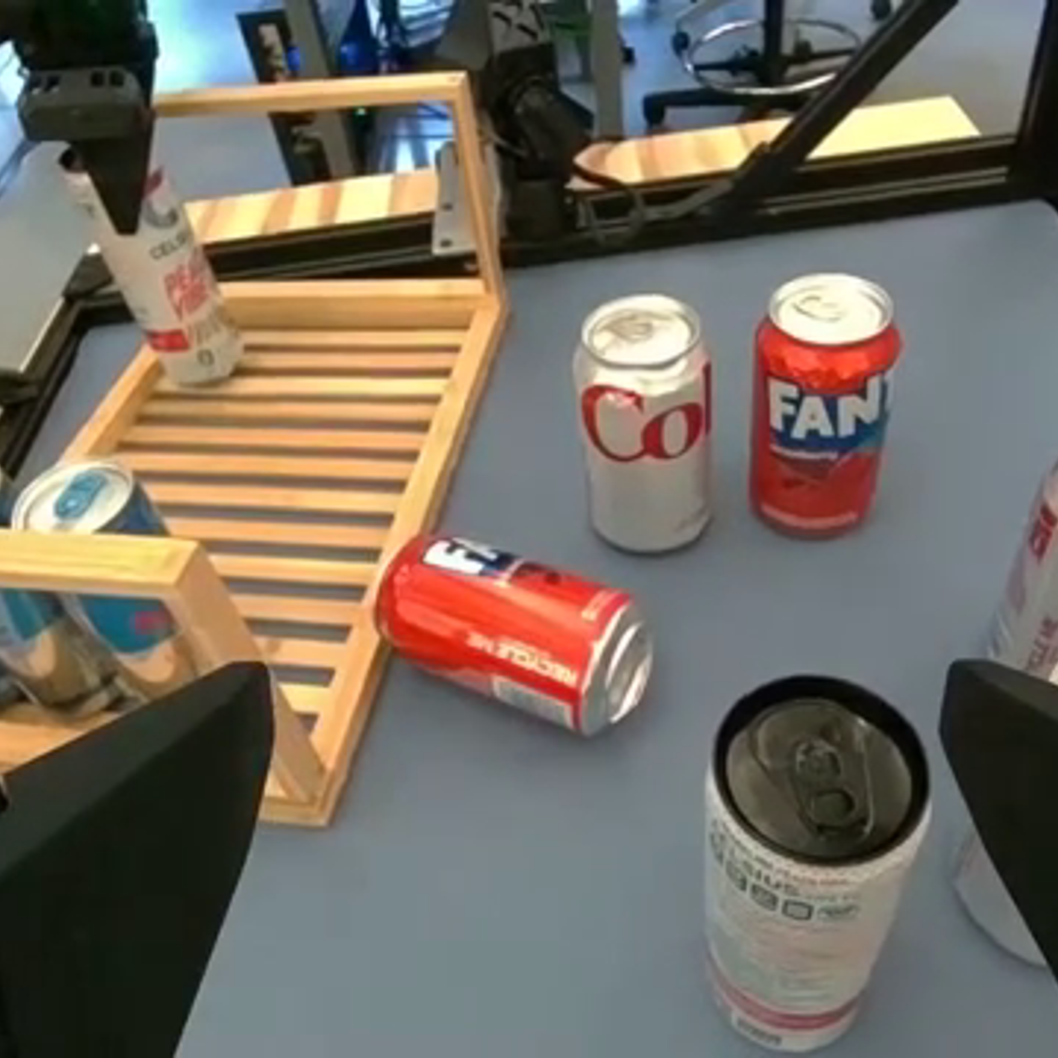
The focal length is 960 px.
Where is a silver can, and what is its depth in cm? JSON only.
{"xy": [645, 365], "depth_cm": 41.8}
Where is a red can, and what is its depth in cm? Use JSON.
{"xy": [827, 342], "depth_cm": 41.1}
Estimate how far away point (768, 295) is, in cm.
64.6
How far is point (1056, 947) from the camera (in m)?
0.09
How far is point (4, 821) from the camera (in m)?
0.07
